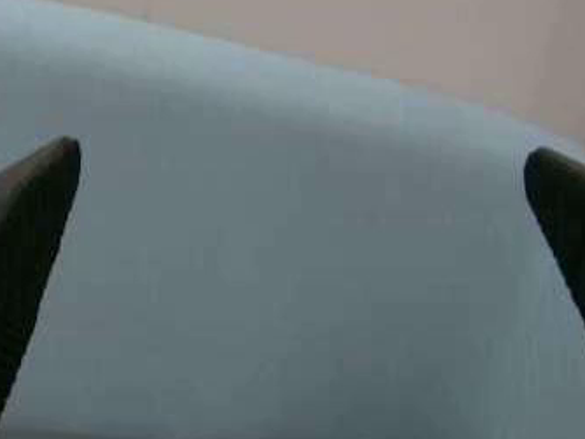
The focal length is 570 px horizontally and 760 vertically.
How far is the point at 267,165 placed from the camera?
63.8 cm

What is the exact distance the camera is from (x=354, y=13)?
74.3 centimetres

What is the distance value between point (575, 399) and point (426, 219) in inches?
10.12

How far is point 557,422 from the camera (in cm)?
77.2

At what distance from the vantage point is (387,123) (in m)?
0.673

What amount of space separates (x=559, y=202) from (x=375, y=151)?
55.0 cm

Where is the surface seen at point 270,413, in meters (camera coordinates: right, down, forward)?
(-0.030, 0.186, 0.744)

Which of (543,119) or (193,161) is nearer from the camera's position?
(193,161)

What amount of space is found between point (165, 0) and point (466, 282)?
472 millimetres

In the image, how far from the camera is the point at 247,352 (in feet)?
2.329

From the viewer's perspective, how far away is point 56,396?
2.170ft

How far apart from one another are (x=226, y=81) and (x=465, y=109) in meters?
0.316

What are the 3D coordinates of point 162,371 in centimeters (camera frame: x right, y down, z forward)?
(-15.9, 13.7, 68.8)

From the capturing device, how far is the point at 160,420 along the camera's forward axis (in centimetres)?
70.6

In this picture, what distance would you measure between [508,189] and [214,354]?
397 millimetres

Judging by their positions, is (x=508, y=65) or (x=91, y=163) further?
(x=508, y=65)

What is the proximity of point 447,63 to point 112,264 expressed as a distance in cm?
49.1

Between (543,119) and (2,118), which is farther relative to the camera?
(543,119)

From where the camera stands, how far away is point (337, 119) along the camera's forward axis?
0.651 meters

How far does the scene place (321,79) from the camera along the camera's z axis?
660mm

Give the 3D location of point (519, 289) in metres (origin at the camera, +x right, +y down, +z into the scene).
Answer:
(0.300, 0.068, 0.784)
